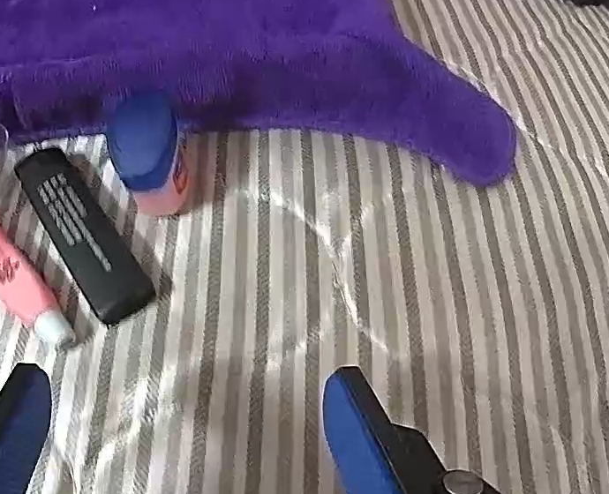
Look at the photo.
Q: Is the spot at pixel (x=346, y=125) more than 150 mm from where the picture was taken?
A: Yep.
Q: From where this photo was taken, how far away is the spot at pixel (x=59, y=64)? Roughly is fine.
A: It's 176 mm away.
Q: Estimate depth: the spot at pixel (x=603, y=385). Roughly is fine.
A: 155 mm.
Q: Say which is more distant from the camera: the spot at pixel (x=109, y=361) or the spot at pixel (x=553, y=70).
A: The spot at pixel (x=553, y=70) lies farther out.
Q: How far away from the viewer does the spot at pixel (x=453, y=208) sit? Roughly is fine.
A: That's 188 mm.
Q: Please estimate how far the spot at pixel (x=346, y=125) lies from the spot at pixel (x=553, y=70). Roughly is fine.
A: It comes to 116 mm.
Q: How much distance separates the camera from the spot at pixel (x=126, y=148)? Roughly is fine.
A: Somewhere near 162 mm.
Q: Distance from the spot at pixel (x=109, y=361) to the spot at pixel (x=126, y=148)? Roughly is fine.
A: Around 68 mm, point to point.
